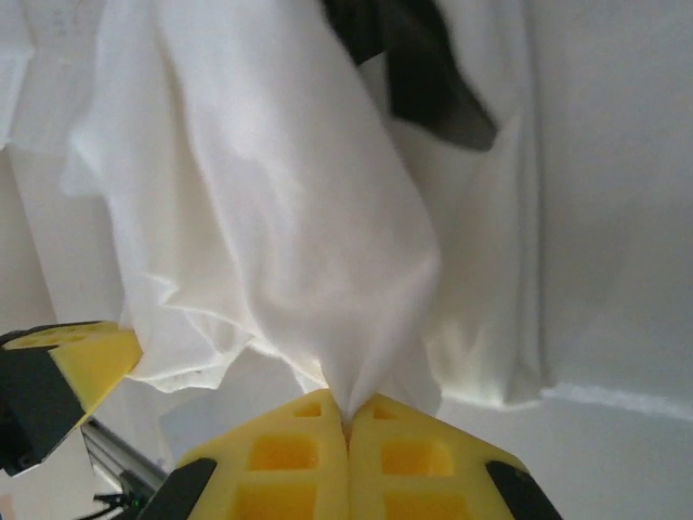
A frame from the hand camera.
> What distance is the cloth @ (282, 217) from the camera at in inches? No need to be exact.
4
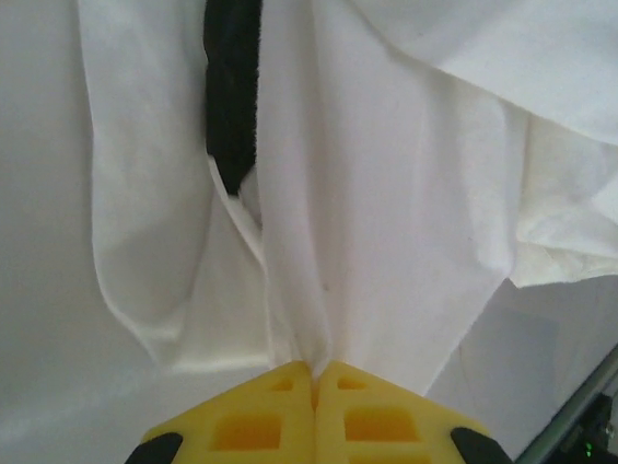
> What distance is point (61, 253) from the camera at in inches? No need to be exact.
4
